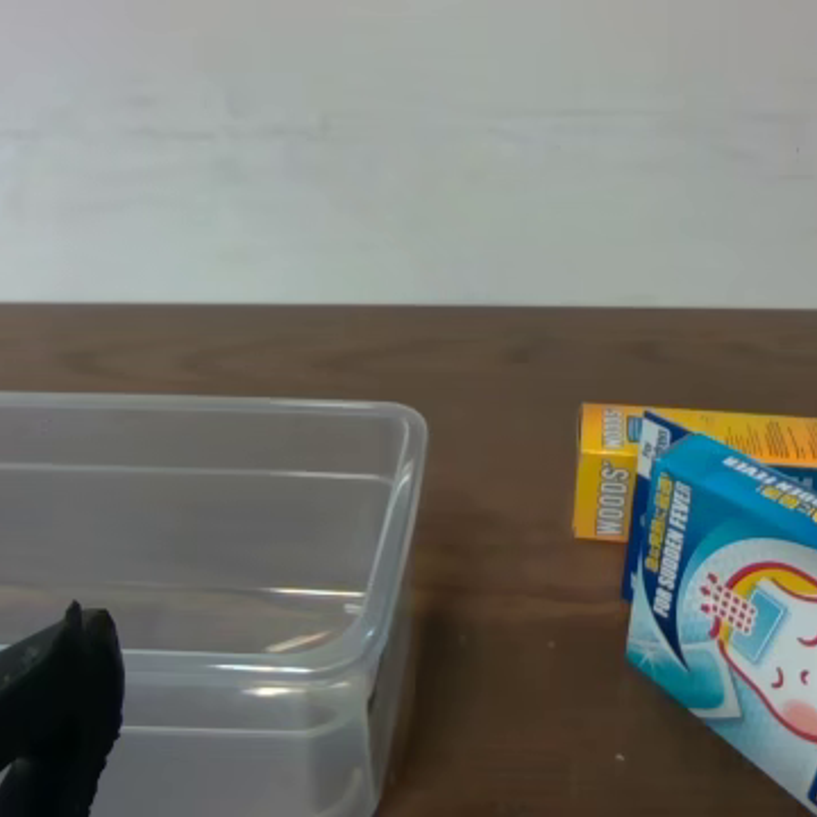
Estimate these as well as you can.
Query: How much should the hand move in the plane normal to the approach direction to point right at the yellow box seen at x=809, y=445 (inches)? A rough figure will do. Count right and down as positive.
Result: [6, 3]
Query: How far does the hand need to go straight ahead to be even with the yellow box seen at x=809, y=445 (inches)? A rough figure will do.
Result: 9
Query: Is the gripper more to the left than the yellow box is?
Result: yes
